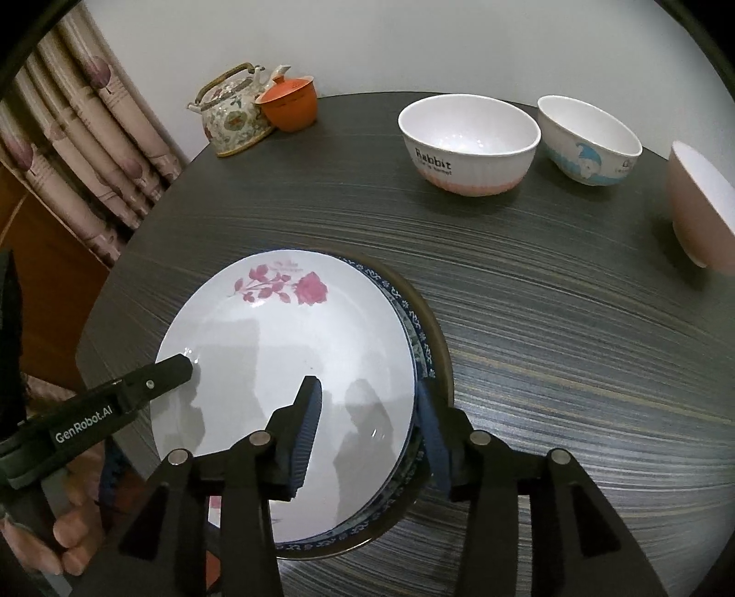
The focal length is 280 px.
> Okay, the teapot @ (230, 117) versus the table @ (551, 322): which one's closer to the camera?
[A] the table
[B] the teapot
[A]
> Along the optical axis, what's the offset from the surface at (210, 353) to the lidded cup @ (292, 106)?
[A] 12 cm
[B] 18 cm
[A]
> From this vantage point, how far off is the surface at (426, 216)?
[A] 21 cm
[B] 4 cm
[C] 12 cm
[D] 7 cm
[A]
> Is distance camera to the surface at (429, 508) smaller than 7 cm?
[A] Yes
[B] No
[B]
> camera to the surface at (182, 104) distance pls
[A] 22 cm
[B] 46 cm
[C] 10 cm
[B]
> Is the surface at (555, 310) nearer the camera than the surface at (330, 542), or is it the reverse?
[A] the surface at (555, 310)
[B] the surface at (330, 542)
[B]
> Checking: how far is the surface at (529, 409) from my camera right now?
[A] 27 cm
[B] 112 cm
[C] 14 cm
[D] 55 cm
[C]
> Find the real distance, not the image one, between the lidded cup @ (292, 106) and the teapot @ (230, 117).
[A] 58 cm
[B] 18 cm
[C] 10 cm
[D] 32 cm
[C]
